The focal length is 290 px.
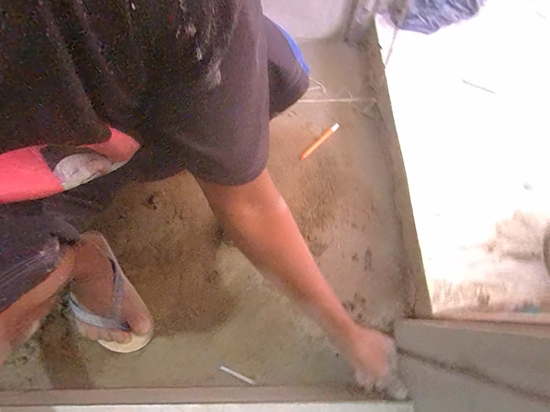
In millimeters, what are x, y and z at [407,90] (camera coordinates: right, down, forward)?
(583, -507, 1267)

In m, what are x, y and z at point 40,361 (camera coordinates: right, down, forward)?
(-0.425, 0.282, 0.520)

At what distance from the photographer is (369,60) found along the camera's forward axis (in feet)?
2.437

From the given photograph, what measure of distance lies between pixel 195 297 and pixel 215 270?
6.5cm

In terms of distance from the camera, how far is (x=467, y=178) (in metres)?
1.261

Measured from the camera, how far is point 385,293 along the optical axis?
1.798 ft

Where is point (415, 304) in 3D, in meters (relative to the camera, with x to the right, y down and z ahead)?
(0.256, 0.180, 0.523)

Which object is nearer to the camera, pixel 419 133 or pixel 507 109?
pixel 507 109

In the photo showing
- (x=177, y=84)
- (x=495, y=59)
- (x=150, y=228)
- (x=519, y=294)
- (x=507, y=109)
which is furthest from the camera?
(x=507, y=109)

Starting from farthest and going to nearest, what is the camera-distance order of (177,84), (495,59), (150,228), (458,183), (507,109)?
(458,183)
(507,109)
(495,59)
(150,228)
(177,84)

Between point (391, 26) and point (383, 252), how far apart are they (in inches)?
20.76

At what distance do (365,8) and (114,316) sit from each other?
2.880 ft

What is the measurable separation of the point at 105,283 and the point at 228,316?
0.800 feet

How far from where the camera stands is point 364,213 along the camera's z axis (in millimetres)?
618

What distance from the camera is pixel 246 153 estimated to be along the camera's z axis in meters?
0.281

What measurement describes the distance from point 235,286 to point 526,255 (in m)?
0.523

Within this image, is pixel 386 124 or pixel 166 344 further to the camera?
pixel 386 124

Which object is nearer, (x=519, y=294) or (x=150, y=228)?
(x=519, y=294)

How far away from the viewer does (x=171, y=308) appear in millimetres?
560

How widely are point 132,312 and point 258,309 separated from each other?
236 millimetres

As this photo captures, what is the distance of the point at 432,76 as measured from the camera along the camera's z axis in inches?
46.06

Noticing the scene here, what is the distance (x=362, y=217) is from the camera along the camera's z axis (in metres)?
0.614

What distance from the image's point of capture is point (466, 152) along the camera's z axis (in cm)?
124.8
